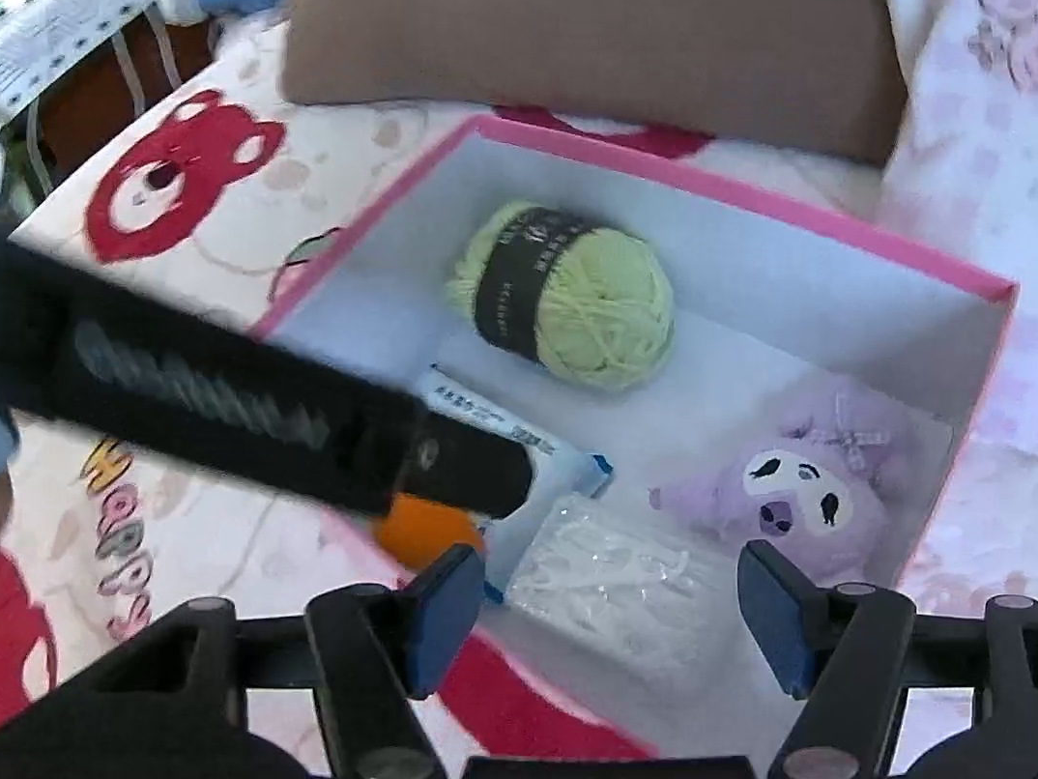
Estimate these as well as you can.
(1) Would a line sliding down from the top of the photo reach the purple plush toy before the green yarn ball?
Solution: no
(2) Would a rightward swipe starting at the purple plush toy, as seen by the camera, head toward the green yarn ball?
Solution: no
(3) Seen from the camera, which direction should I sweep my arm to get from the green yarn ball over to the purple plush toy: right or left?
Solution: right
